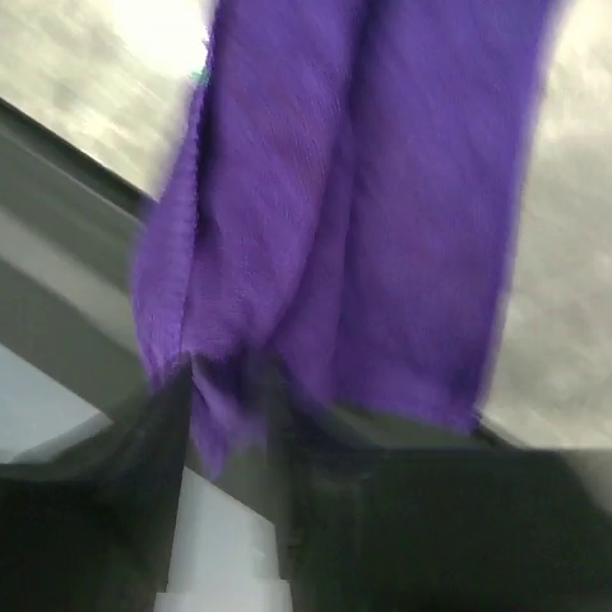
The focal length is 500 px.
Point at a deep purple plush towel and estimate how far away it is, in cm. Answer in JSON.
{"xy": [329, 230], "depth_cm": 18.5}
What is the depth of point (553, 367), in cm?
18.5
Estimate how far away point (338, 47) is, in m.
0.152
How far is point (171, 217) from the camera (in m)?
0.182
